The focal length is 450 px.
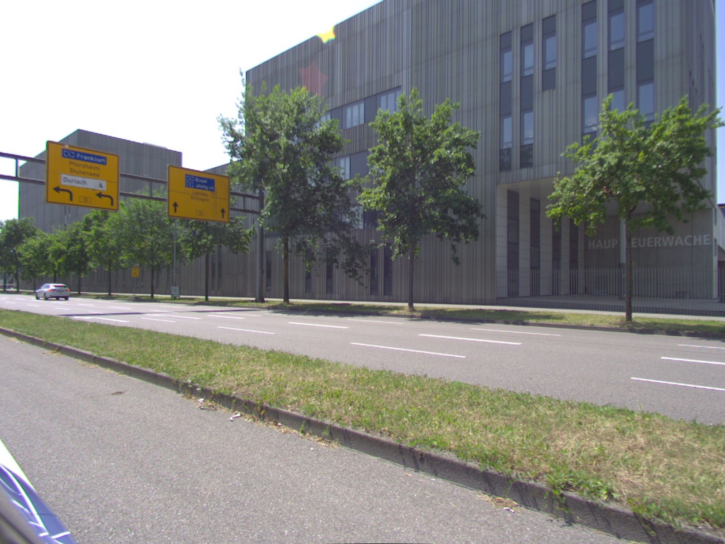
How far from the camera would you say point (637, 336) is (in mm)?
13543

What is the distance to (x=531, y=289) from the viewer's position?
2521 cm

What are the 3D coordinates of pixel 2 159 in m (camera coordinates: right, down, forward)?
(-16.46, -5.01, 21.44)

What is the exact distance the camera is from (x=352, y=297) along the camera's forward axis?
3480 cm

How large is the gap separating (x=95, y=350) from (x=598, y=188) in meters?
16.0

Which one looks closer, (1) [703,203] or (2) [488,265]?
(1) [703,203]

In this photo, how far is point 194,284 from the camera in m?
51.3

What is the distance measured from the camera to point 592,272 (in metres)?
39.7

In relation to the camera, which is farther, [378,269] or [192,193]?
[378,269]

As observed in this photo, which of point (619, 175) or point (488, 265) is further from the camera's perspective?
point (488, 265)

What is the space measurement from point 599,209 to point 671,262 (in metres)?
23.7

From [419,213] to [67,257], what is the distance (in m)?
49.3

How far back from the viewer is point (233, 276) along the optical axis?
46.0m

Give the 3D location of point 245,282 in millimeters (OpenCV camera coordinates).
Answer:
(-11348, 987, 44537)

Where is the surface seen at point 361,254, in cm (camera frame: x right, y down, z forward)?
(-3, -94, 2530)

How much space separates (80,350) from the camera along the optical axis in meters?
8.79

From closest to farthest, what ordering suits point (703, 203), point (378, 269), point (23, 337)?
point (23, 337) → point (703, 203) → point (378, 269)

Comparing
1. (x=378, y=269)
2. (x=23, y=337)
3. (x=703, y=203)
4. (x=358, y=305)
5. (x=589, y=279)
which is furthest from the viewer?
(x=589, y=279)

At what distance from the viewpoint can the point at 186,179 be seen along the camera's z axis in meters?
27.7

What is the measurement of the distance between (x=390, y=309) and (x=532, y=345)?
16.4 m

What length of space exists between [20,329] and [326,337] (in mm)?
8223

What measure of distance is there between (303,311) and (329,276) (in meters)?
11.0

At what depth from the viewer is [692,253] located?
34767 mm
